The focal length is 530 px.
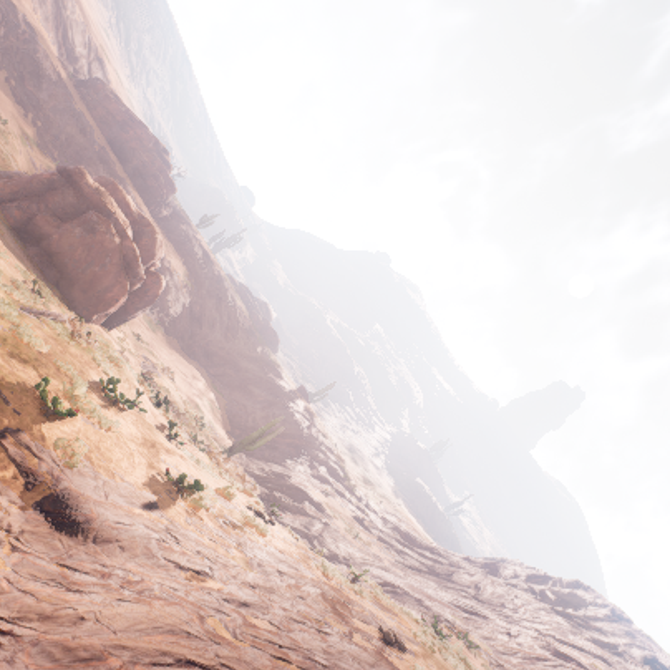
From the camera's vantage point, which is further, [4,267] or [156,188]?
[156,188]

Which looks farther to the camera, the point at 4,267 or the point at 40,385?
the point at 4,267

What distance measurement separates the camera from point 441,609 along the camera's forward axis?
2719 centimetres

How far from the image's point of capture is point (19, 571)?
6.01 meters

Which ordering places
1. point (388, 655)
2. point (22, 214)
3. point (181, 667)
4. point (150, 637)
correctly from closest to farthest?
point (181, 667) → point (150, 637) → point (388, 655) → point (22, 214)

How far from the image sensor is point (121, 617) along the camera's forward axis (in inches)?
229

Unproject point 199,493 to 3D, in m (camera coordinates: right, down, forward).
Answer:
(-2.64, 3.13, 10.09)

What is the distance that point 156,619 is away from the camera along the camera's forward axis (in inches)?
236

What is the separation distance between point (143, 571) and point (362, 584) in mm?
7447

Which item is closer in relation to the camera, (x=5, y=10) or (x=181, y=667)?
(x=181, y=667)

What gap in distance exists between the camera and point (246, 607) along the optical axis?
7296mm

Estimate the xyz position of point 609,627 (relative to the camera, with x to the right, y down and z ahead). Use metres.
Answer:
(22.28, 23.93, 41.30)

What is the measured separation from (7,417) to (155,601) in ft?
12.3

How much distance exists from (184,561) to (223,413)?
41150 mm

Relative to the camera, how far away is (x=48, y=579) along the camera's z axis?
240 inches

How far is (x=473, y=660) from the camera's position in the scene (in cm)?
1803

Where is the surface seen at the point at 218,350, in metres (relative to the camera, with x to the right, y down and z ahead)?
(-12.37, 1.96, 55.93)

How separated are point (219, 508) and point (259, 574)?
2184 millimetres

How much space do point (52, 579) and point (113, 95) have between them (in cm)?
5670

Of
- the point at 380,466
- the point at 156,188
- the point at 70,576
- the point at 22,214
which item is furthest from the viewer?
the point at 380,466

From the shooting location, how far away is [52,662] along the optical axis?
4745 millimetres

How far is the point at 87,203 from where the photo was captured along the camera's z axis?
24477mm

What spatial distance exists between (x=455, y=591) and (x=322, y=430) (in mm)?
22777
